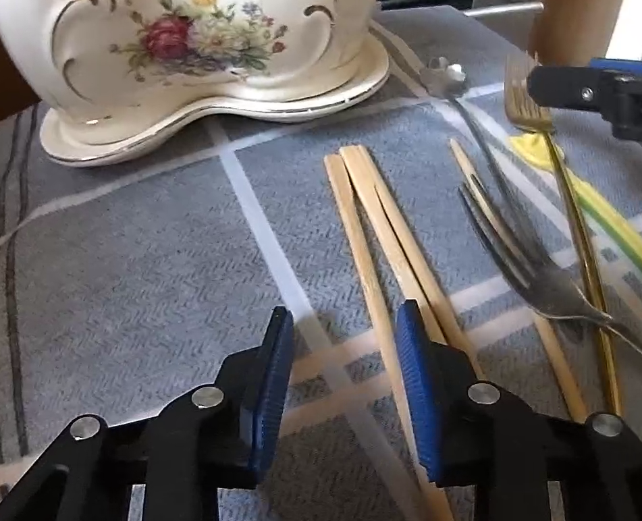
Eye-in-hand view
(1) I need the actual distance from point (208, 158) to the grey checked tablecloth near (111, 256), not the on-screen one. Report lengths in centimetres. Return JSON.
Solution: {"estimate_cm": 6.6}
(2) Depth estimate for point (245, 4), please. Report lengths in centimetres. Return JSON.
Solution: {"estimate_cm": 12.8}
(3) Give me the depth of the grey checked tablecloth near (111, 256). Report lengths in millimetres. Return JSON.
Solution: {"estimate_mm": 156}
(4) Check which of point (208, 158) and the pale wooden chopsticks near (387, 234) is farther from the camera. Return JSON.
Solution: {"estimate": "point (208, 158)"}
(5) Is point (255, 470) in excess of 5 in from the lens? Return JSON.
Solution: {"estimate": false}
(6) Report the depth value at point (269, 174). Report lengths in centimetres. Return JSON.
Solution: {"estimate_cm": 18.0}
